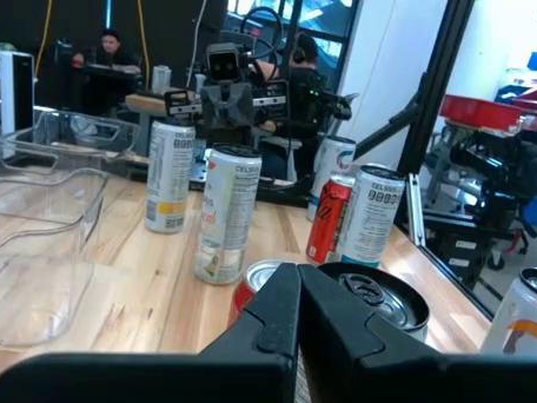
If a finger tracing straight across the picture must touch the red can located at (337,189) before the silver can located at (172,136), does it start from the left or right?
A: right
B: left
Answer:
A
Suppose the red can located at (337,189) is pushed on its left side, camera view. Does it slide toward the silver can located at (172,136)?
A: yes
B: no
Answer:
B
